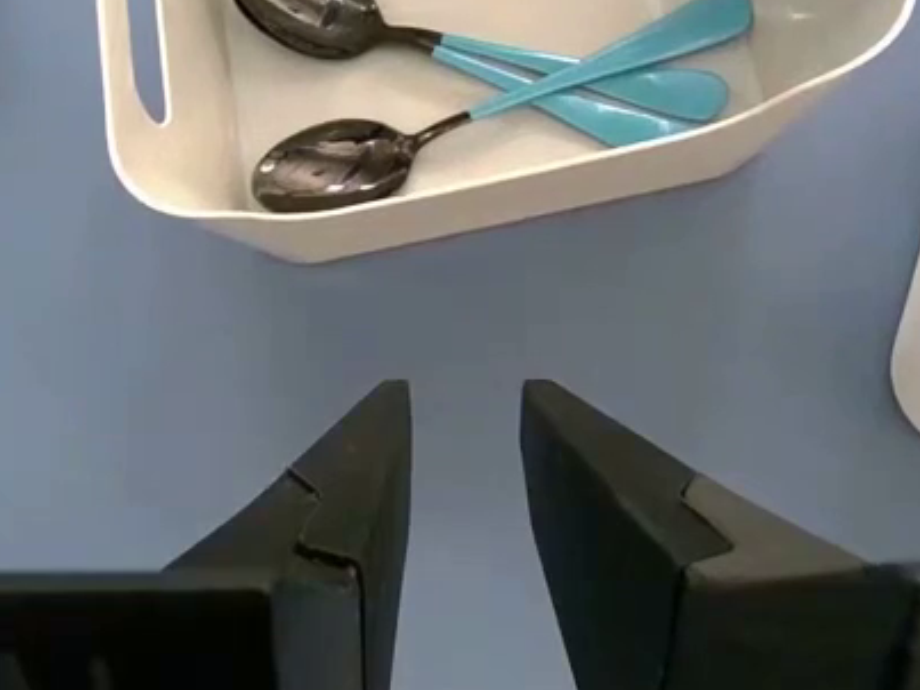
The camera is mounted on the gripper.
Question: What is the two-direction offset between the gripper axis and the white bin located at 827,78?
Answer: 8.2 centimetres to the right, 4.3 centimetres up.

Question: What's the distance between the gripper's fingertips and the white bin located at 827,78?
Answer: 12.1 centimetres.

